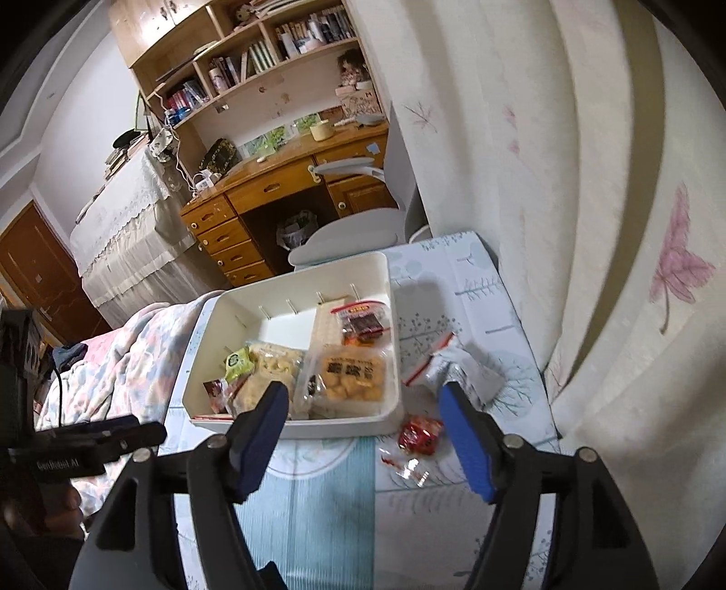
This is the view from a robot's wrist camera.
Q: Which lies at a shorter distance from the camera: point (398,298) or the crumpled silver packet located at (458,370)?
A: the crumpled silver packet located at (458,370)
B: point (398,298)
A: A
Q: What's the depth to the red wrapped sweet located at (420,436)?
A: 192 millimetres
B: 273 millimetres
C: 135 millimetres
D: 94 millimetres
A: B
Q: In this picture, how far from the camera is point (435,418)?
A: 305 millimetres
B: 139 millimetres
A: A
Q: Of point (262,505) and point (279,226), which has the smaller depth?
A: point (279,226)
B: point (262,505)
A: B
Q: What's the distance from my viewpoint to point (220,438)?
A: 73 millimetres
B: 42 millimetres
C: 25 millimetres
A: A
Q: Of point (560,459) and point (541,401), which is a longer way from the camera?
A: point (560,459)
B: point (541,401)
A: B
Q: Let me check the distance from the red wrapped sweet located at (420,436) to the crumpled silver packet located at (458,370).
A: 23 millimetres
B: 82 millimetres
C: 43 millimetres
D: 155 millimetres
A: B
Q: I want to know how far point (262,505) is from point (435,418).
A: 125 millimetres
B: 256 millimetres
A: B
